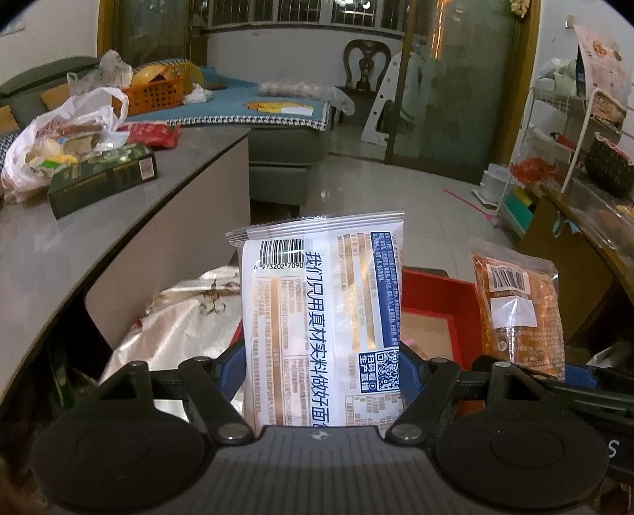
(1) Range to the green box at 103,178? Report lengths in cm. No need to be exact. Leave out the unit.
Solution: 34
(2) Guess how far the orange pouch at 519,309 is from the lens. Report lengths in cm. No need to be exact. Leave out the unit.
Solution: 14
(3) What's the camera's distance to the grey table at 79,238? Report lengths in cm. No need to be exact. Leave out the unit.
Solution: 28
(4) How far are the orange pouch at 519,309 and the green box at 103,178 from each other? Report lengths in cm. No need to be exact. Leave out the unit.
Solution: 51
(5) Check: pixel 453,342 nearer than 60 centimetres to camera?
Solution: yes
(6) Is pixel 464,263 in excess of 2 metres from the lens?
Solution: no
